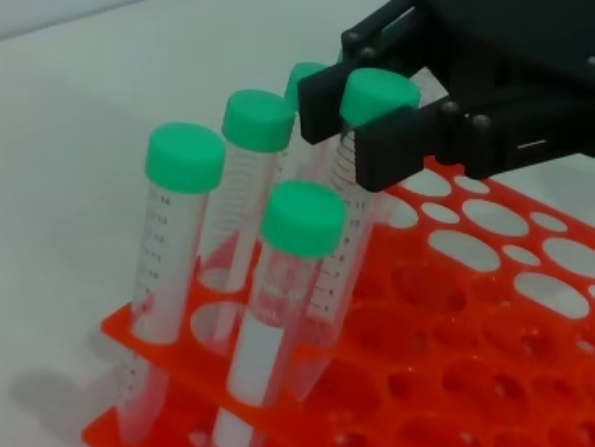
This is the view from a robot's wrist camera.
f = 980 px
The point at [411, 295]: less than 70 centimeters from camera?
Yep.

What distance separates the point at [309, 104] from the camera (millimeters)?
296 millimeters.

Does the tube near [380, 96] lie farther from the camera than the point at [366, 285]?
Nope.

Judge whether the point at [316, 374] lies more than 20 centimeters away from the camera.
Yep.

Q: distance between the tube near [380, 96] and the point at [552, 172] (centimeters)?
32.1 centimeters.

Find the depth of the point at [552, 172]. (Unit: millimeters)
562 millimeters.

